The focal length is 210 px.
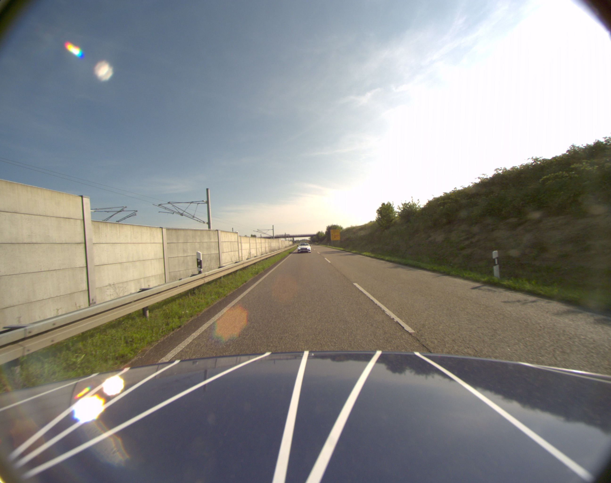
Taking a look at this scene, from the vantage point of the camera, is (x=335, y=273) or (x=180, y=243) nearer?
(x=335, y=273)

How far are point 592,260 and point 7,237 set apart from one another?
18.8m

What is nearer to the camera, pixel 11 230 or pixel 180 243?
pixel 11 230

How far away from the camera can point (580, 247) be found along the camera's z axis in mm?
7529

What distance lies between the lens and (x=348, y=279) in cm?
922

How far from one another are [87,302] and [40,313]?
1595 mm

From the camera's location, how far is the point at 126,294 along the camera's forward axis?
1114 cm

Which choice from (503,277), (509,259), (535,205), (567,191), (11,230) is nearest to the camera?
(11,230)

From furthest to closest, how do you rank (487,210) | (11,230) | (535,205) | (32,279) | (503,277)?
(487,210) > (535,205) > (503,277) > (32,279) > (11,230)

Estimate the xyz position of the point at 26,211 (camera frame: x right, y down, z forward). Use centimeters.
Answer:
(-955, -109, 730)

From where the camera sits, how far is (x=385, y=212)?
32.6 metres

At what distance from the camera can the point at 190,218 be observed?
68.2 feet

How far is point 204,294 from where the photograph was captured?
6597 millimetres

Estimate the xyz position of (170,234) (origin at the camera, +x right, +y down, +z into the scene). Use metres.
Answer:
(-9.41, -0.63, 14.83)

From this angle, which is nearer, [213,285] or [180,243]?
[213,285]

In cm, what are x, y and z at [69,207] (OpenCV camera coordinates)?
(-961, -148, 869)

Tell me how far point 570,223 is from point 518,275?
11.3 ft

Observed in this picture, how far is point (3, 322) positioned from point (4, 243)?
96.1 inches

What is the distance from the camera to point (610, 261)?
655 centimetres

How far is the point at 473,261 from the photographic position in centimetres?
1117

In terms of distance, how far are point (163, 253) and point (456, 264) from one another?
59.3 feet

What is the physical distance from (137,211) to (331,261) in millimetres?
22334

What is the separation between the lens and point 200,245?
17078 mm
